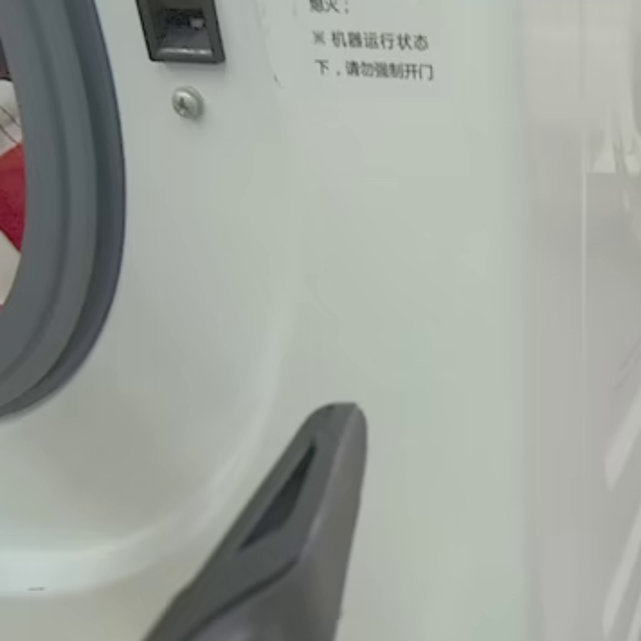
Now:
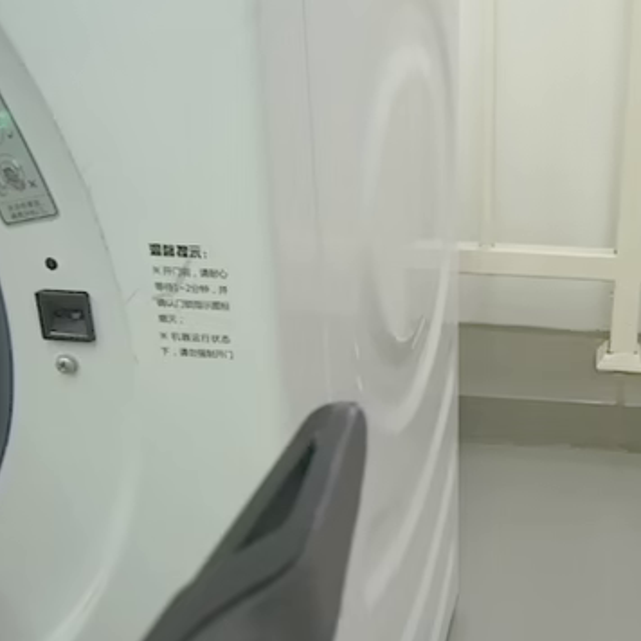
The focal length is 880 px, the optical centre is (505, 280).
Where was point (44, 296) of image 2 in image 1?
out of view
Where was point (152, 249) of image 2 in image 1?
out of view
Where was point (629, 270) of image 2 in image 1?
out of view
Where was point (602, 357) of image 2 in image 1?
out of view
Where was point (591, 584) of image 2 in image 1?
out of view
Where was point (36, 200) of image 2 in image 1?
out of view
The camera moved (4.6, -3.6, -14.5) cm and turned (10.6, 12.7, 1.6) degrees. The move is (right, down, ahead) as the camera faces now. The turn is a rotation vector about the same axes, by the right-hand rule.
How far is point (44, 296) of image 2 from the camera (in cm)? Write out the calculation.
Match in image 1: out of view, so can't triangulate
Depth by eye ≈ 34.5 cm
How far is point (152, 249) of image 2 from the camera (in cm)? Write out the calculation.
Match in image 1: out of view, so can't triangulate
Depth by eye ≈ 31.5 cm
